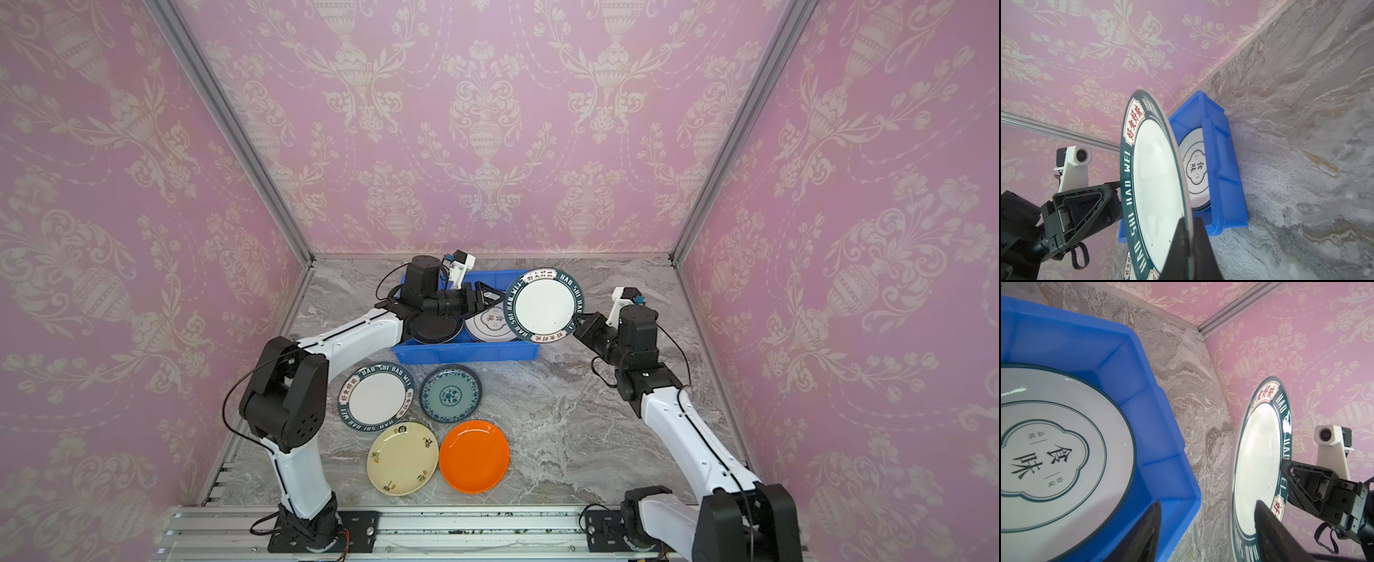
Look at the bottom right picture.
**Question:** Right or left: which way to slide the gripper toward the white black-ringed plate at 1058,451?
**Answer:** Hmm, left.

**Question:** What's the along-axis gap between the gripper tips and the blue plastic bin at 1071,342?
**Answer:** I'd say 4.8 in.

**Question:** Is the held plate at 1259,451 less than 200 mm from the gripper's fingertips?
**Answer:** Yes

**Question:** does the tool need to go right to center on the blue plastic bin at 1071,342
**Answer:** No

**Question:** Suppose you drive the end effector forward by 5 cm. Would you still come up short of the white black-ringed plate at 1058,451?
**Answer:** Yes

